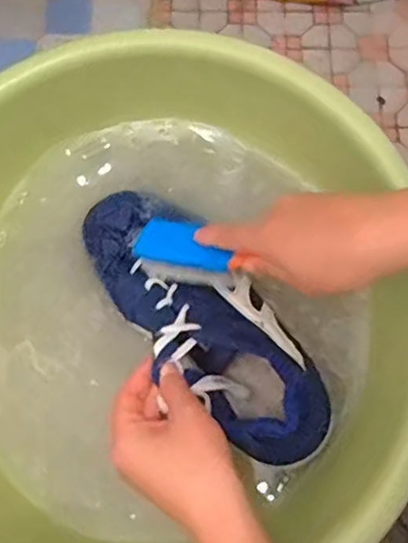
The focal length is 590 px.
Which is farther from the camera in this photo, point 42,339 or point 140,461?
point 42,339

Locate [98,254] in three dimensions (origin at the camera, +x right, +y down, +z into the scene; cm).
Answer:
(-8.9, -1.7, 51.4)

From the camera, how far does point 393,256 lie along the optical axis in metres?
0.346

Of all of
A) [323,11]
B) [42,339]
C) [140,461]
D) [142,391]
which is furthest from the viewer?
[323,11]

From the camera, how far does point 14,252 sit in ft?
1.684

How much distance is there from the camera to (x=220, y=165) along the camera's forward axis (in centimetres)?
53.9

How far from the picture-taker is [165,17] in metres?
0.810

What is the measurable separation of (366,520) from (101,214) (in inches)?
12.13

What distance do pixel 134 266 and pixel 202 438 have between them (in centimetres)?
16.3

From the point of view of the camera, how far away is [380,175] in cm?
43.9

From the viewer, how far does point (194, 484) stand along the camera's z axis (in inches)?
14.78

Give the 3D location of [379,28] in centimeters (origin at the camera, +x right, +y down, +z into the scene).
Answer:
(24.9, -34.5, 78.9)

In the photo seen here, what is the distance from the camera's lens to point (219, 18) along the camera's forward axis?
31.57 inches

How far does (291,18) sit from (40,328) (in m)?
0.557

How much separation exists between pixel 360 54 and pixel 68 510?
65.4 cm

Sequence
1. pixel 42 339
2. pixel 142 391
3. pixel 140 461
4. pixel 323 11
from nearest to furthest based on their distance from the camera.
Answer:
pixel 140 461 → pixel 142 391 → pixel 42 339 → pixel 323 11

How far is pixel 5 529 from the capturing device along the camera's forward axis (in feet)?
1.395

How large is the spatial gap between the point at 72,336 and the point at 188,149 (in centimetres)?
19.1

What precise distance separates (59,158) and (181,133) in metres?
0.110

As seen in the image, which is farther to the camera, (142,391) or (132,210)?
(132,210)

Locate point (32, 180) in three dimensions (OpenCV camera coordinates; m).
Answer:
(-0.149, -0.081, 0.519)

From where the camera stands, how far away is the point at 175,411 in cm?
40.6
